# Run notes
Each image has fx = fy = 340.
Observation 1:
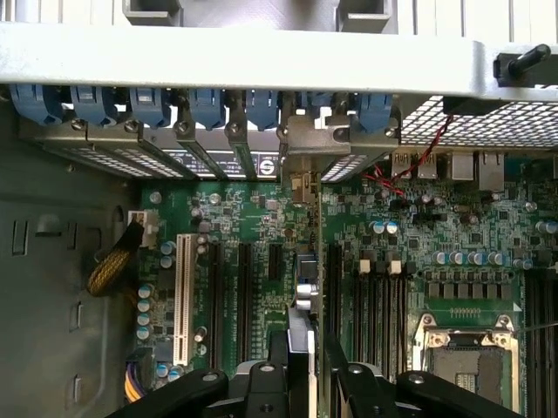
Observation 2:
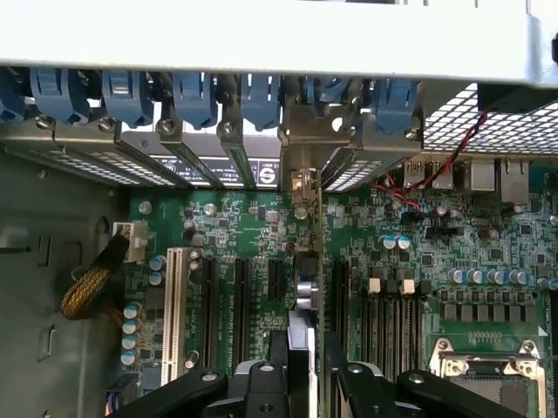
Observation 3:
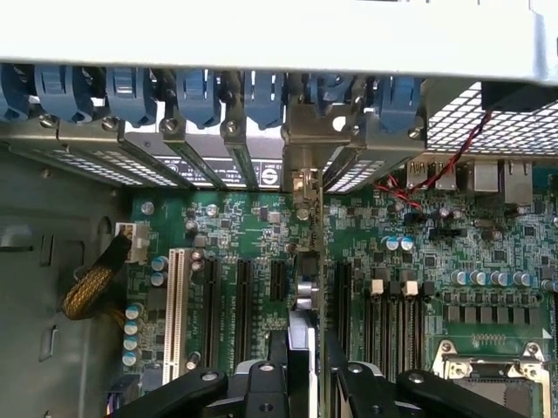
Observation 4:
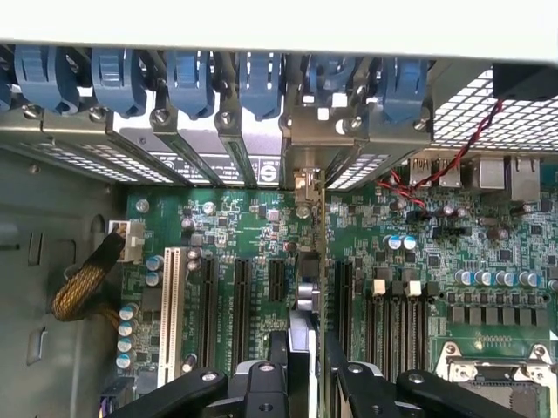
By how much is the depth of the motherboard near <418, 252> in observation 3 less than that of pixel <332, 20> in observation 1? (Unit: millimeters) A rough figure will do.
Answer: 50 mm
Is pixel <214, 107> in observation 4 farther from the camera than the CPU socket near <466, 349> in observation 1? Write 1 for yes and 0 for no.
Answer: 0
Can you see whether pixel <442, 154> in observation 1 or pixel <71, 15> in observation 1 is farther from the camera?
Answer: pixel <71, 15> in observation 1
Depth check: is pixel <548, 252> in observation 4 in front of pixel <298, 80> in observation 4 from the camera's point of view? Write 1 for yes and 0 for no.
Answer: 0
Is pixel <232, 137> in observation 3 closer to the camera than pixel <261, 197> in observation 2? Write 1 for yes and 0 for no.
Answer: 1
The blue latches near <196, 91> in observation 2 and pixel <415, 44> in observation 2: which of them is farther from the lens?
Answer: the blue latches near <196, 91> in observation 2
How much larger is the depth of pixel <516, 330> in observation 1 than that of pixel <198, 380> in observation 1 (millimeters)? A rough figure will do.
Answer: approx. 145 mm
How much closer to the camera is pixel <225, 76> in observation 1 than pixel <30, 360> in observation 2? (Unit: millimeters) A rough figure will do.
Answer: 52 mm
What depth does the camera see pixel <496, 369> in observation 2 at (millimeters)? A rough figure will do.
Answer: approx. 214 mm
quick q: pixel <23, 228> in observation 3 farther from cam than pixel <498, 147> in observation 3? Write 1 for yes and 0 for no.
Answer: 0
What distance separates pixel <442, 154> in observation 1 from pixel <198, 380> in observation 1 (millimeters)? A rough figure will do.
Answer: approx. 204 mm
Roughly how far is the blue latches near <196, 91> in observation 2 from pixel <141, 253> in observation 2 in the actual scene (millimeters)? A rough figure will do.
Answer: approx. 144 mm
